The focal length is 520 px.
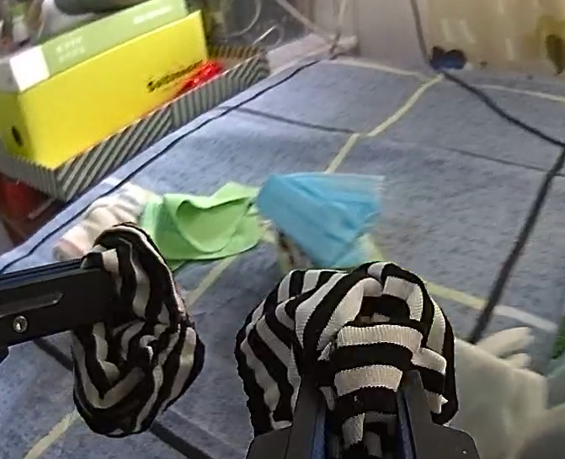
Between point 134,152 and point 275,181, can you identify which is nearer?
point 275,181

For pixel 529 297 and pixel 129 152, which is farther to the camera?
pixel 129 152

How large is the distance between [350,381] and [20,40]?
856 millimetres

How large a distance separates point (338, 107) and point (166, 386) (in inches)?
16.59

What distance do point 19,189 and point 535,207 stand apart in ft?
3.266

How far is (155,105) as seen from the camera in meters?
0.621

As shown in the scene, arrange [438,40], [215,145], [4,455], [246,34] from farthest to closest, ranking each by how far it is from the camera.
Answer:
1. [246,34]
2. [438,40]
3. [215,145]
4. [4,455]

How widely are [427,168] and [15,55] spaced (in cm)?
43.2

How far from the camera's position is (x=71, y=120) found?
1.743 ft

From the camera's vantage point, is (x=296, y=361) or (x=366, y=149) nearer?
(x=296, y=361)

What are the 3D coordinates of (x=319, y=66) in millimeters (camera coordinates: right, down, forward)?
(43, -205, 628)

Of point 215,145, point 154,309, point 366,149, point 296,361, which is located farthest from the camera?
point 215,145

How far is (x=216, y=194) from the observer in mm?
410

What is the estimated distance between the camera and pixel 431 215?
35.7 centimetres

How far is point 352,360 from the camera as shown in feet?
0.358

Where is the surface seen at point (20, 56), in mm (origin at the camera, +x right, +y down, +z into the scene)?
(-274, -177, 465)

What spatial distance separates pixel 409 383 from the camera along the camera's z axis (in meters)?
0.104

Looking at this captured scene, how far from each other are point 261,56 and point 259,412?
57.1cm

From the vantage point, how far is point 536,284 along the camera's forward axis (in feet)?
0.933

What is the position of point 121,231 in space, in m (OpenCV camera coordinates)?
(-0.057, 0.000, 0.176)

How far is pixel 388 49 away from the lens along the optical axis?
0.749m

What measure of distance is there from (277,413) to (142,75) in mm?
546

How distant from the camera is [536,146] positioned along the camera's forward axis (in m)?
0.420
